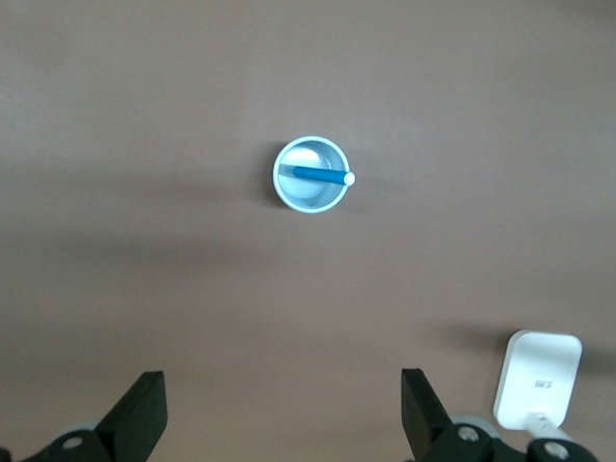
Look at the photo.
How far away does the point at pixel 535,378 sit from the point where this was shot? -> about 0.64 meters
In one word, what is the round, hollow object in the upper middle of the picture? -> Cup
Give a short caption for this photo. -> Cup and white device on a brown surface
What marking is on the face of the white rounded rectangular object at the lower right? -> Small grey lettering or logo
